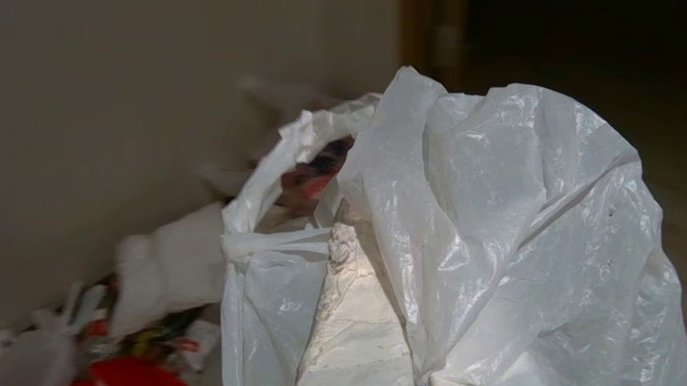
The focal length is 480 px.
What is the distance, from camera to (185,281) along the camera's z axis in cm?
82.7

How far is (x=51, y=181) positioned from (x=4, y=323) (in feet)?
0.916

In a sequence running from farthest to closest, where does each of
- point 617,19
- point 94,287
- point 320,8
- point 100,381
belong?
point 617,19, point 320,8, point 94,287, point 100,381

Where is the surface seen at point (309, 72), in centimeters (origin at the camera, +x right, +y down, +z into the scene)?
(-8.1, -28.6, 116.5)

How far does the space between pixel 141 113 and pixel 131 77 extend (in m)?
0.068

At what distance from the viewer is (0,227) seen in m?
0.793

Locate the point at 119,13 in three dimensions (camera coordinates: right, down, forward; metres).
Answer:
(-0.362, -0.289, 0.801)

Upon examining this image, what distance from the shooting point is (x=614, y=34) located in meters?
1.728

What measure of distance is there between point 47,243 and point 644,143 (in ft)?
4.476

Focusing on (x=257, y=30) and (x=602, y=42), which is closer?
(x=257, y=30)

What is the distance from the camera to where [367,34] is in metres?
1.034

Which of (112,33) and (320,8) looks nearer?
(112,33)

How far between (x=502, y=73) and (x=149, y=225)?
118.4cm

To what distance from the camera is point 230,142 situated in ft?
3.521

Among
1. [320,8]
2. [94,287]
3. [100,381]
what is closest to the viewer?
[100,381]

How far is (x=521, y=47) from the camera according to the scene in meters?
1.725

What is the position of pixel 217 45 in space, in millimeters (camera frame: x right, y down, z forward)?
(-245, -284, 957)

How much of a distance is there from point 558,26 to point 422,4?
1.006 m

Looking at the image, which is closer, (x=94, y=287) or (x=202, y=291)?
(x=202, y=291)

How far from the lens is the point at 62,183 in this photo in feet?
2.755

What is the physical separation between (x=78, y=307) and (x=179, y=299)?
0.244m

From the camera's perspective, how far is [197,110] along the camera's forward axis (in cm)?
98.1

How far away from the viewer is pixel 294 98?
1.056 meters
